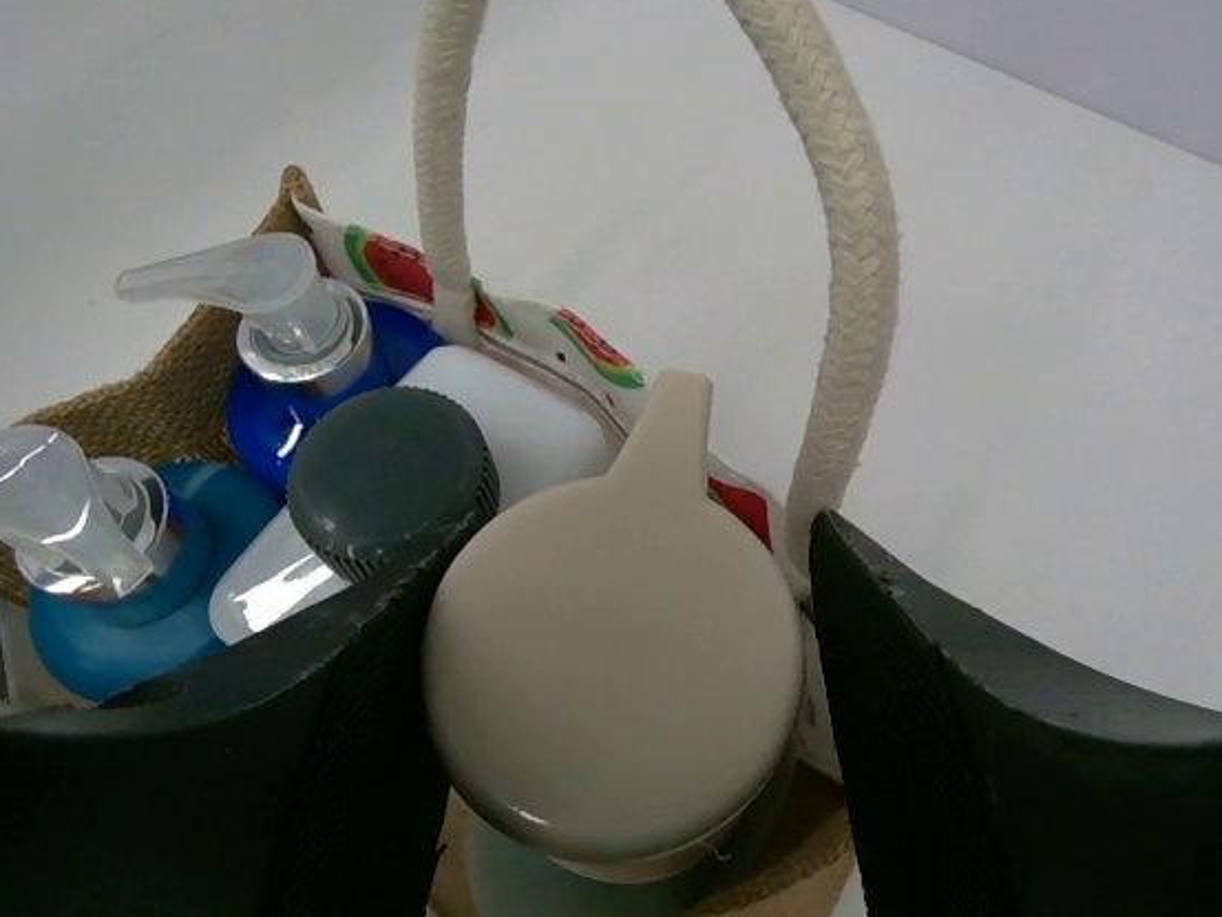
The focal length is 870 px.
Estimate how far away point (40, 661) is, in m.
0.190
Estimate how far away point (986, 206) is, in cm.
42.4
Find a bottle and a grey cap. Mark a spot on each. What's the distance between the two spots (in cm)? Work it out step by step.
Bottle: pixel (317, 343), depth ≈ 18.2 cm
Grey cap: pixel (394, 469), depth ≈ 14.6 cm
Difference across the image ≈ 3.7 cm
Depth difference = 18.2 - 14.6 = 3.6 cm
Total distance = √(difference across the image² + depth difference²) = √(3.7² + 3.6²) = 5.2 cm
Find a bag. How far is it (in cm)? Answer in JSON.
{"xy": [153, 418], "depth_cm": 19.6}
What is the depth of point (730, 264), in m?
0.404
